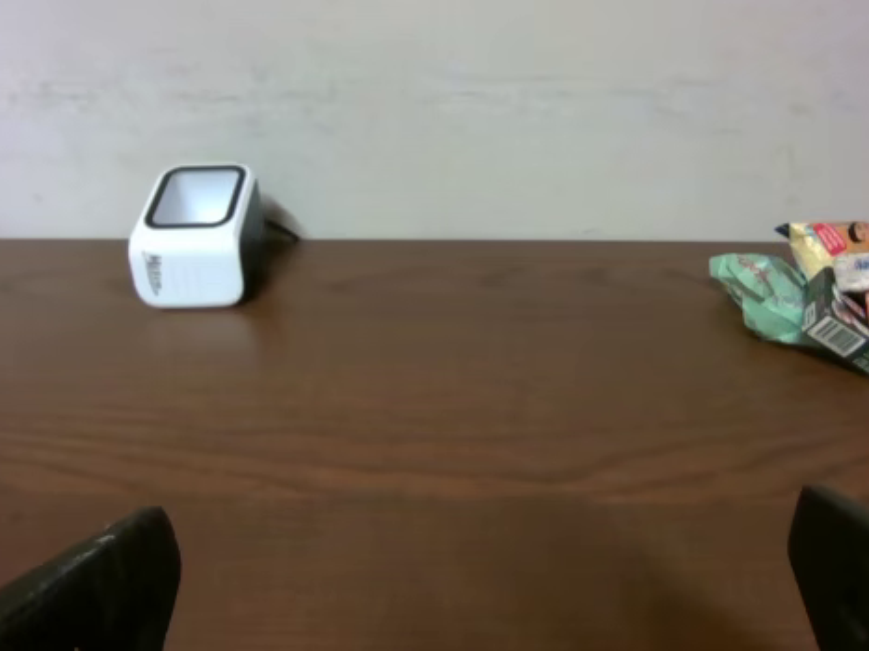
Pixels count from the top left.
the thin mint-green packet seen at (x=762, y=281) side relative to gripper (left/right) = right
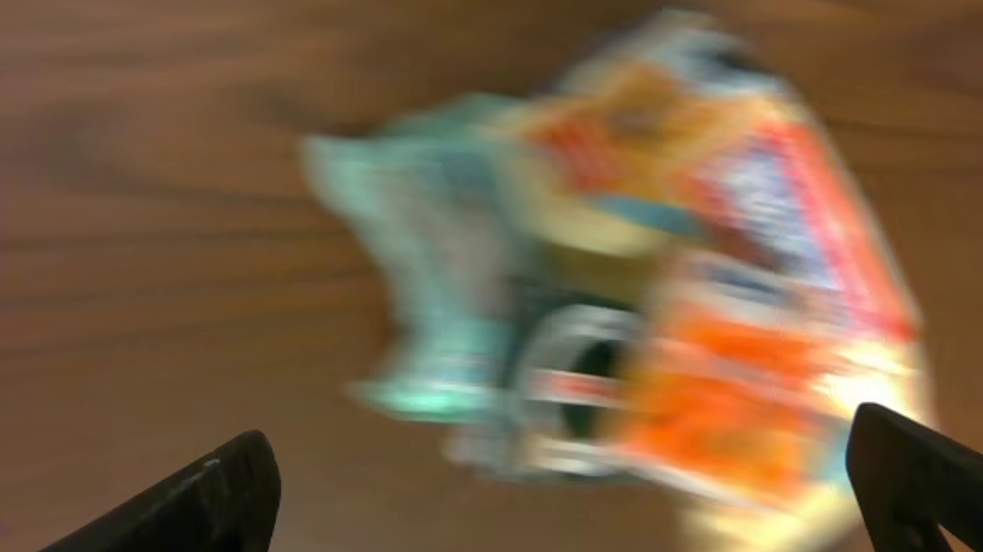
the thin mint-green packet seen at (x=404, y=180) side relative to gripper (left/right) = left
